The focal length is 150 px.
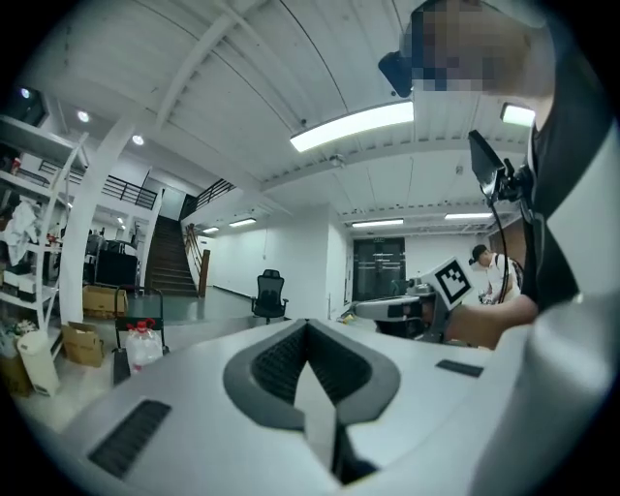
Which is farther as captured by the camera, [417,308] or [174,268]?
[174,268]

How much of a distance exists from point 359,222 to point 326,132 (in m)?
2.429

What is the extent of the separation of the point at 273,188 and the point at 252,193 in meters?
0.496

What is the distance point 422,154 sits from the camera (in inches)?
56.46

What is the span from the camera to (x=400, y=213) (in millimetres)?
3230

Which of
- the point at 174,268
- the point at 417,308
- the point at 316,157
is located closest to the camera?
the point at 417,308

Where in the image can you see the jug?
(141,345)

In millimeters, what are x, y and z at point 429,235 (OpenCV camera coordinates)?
(4336, -417, 4261)

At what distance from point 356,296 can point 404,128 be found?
16.744 ft

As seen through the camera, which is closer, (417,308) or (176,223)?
(417,308)

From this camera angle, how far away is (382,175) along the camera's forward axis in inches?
87.54

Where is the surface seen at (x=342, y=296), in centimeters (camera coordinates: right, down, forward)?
(102.9, 141.9, 402.0)

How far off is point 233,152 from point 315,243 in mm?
2412

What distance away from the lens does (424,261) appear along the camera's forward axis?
4.215m

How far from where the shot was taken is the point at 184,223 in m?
5.415

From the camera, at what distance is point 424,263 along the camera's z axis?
4.199 meters

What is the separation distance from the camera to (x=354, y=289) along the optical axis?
17.163 feet

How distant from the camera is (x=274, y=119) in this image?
1391mm
